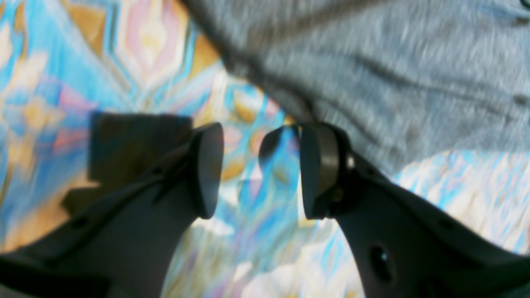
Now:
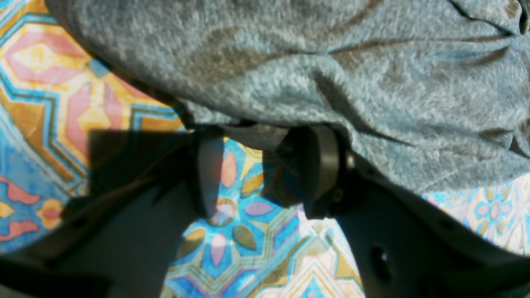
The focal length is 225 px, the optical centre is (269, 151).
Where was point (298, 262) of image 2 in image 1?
hidden
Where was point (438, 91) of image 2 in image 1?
[480, 41]
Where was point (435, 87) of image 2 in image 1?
[478, 37]
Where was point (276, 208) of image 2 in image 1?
hidden
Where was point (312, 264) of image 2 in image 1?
hidden
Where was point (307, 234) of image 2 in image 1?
hidden
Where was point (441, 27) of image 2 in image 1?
out of view
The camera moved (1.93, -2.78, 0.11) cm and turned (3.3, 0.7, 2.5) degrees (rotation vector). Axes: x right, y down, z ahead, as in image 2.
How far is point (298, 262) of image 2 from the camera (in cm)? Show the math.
In image 1: hidden, so can't triangulate
Depth: about 13.8 cm
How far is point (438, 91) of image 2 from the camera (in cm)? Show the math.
In image 1: (480, 41)
Lens distortion: small
Without the rotation = (480, 41) rotated by (-3.3, -0.7, -2.5) degrees = (465, 49)
Parallax in y = 49 - 91 = -42 px
Pixels from centre = 49 - 151 = -102 px
Depth = (focal length * move down - pixels from centre * move ahead) / parallax = (225 * (-2.78) - (-102) * 0.11) / (-42) = (-625.5 - (-11.22)) / (-42) = -614.28 / (-42) = 14.6 cm
